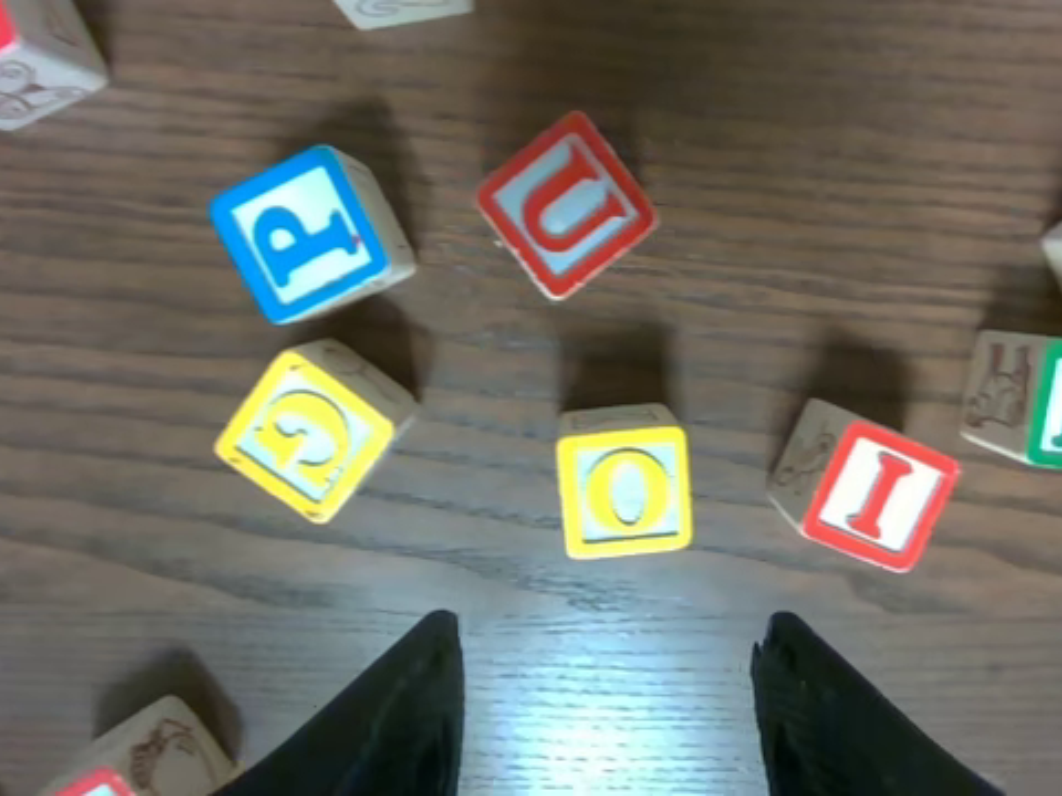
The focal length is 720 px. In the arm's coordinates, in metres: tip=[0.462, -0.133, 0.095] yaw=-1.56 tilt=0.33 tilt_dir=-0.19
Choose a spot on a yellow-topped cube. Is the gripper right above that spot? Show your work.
Yellow-topped cube: pixel (622, 452)
Where the gripper would land: (579, 503)
Error right in the image: about 0.009 m
Error up in the image: about 0.012 m
Image right, in the arm's axes = (cos(yaw), sin(yaw)) = (cos(-1.56), sin(-1.56)) = (0.011, -1.000)
Image up, in the arm's axes = (-sin(yaw), cos(yaw)) = (1.000, 0.011)
Move = error right * image right + error up * image up = 0.009 * (0.011, -1.000) + 0.012 * (1.000, 0.011) = (0.012, -0.009) m
New position = tip + move = (0.462, -0.133) + (0.012, -0.009) = (0.474, -0.142) m
Distance to move = sqrt(0.012^2 + (-0.009)^2) = 0.015 m
Lined up (within 0.02 m)? 0.015 < 0.02, so yes
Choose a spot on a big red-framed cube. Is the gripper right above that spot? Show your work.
Big red-framed cube: pixel (563, 200)
Where the gripper would land: (579, 503)
Error right in the image: about -0.004 m
Error up in the image: about 0.067 m
Image right, in the arm's axes = (cos(yaw), sin(yaw)) = (cos(-1.56), sin(-1.56)) = (0.011, -1.000)
Image up, in the arm's axes = (-sin(yaw), cos(yaw)) = (1.000, 0.011)
Move = error right * image right + error up * image up = -0.004 * (0.011, -1.000) + 0.067 * (1.000, 0.011) = (0.067, 0.005) m
New position = tip + move = (0.462, -0.133) + (0.067, 0.005) = (0.529, -0.128) m
Distance to move = sqrt(0.067^2 + 0.005^2) = 0.067 m
Lined up (within 0.02 m)? 0.067 >= 0.02, so no
